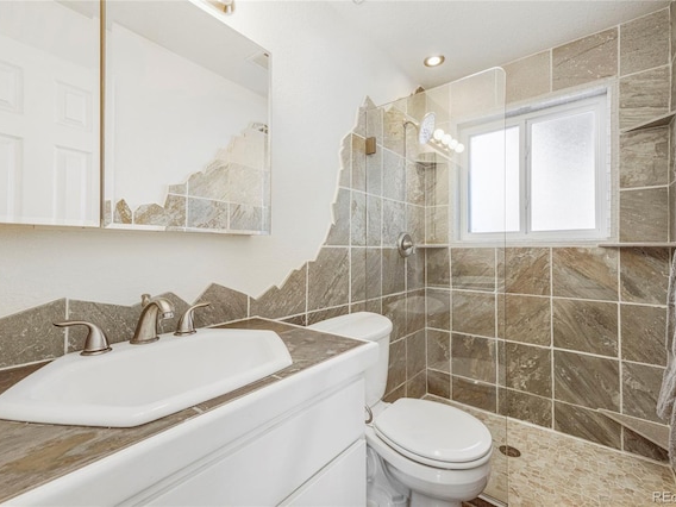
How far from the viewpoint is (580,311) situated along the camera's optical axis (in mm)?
1768

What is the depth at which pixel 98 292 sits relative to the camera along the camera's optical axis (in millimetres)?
818

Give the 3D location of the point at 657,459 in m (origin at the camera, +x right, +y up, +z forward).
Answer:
(1.66, -1.07, 1.56)

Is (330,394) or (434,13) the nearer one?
(330,394)

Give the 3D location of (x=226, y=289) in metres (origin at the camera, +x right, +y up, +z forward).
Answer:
(-0.38, -0.13, 1.10)

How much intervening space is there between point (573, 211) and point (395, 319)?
1318 mm

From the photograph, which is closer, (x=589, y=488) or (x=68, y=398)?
(x=68, y=398)

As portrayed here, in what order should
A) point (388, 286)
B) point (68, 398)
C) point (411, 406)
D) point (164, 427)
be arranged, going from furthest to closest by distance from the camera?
point (388, 286), point (411, 406), point (68, 398), point (164, 427)

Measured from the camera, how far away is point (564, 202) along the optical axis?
76.4 inches

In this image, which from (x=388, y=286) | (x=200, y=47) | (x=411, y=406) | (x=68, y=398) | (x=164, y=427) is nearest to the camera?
(x=164, y=427)

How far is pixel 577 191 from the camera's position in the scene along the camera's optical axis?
6.24 feet

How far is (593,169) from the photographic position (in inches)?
72.7

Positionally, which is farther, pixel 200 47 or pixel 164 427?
pixel 200 47

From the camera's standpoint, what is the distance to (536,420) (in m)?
1.88

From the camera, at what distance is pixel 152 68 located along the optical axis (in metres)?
0.90

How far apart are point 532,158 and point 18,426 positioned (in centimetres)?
253

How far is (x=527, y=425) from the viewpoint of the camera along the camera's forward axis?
1892 millimetres

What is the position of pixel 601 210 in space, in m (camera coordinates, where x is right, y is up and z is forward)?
(1.57, 0.26, 1.80)

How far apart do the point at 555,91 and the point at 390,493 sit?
2.33 metres

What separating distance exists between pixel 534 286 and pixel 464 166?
2.96ft

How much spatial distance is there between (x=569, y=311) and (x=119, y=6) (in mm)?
2374

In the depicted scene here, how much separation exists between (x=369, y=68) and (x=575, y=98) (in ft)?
4.19

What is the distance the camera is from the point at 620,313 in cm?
166
